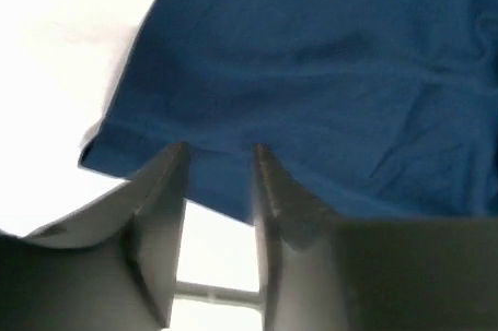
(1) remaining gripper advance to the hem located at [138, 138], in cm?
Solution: 4.8cm
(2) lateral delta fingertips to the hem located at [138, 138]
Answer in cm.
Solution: 4.5cm left
